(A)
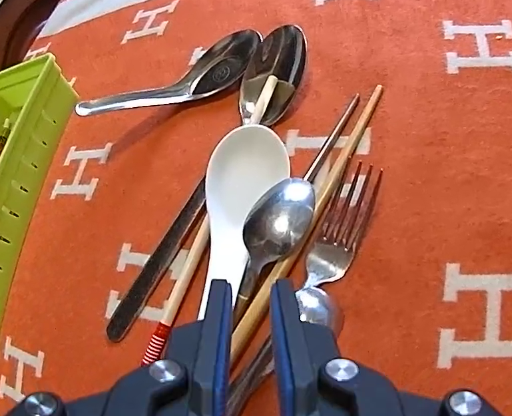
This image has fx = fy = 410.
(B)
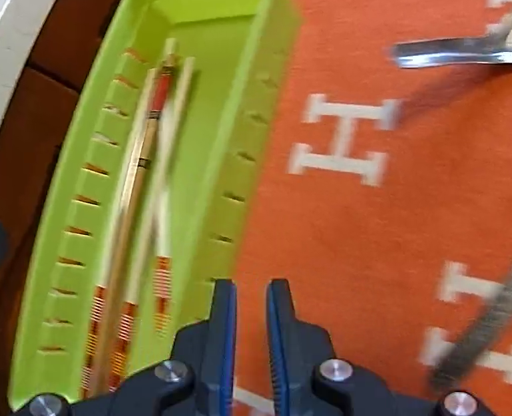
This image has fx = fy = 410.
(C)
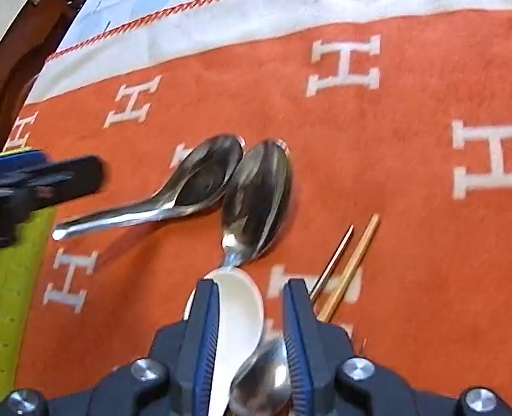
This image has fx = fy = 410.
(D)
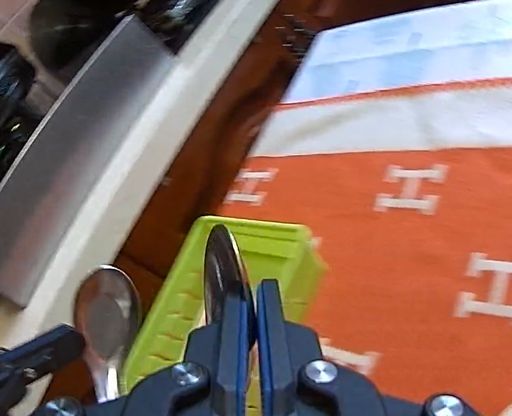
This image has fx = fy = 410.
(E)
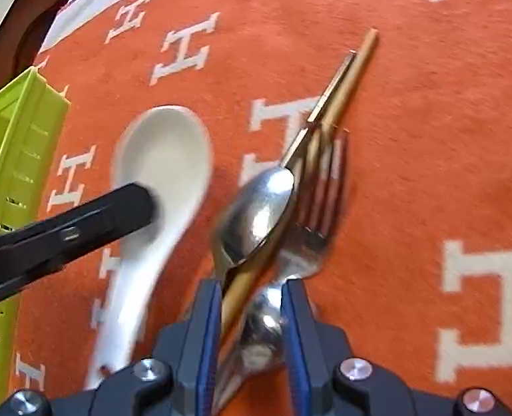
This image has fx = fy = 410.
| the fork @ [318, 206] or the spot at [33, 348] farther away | spot at [33, 348] |
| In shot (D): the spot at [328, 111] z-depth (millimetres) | 408 |
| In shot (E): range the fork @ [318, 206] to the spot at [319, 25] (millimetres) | 93 |
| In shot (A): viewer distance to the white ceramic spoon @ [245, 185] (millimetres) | 203 |
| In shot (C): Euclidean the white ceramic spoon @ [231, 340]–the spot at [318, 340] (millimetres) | 104 |
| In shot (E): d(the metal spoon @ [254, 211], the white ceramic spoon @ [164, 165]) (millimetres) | 48 |
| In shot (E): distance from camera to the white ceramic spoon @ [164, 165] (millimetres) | 174 |
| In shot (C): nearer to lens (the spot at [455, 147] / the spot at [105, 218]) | spot at [455, 147] |
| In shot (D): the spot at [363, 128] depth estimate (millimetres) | 364 |
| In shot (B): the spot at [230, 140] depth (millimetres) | 174 |
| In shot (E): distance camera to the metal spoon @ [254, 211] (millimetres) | 154 |
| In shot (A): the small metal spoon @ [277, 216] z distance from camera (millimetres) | 188 |
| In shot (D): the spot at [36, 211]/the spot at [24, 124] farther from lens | spot at [24, 124] |
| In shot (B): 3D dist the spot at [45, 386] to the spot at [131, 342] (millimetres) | 78 |
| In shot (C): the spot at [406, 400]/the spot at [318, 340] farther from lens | spot at [318, 340] |
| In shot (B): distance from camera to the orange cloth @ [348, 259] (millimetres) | 181 |
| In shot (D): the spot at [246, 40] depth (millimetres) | 492 |
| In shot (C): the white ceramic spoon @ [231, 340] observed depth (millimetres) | 189 |
